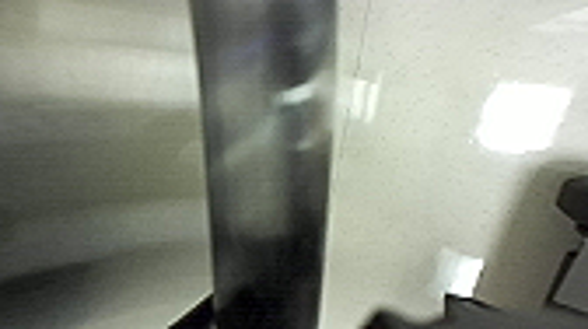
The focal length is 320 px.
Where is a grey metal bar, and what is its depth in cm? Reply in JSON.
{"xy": [264, 36], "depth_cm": 7.0}
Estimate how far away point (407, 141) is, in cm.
75.7
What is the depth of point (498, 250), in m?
0.761
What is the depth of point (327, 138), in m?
0.081
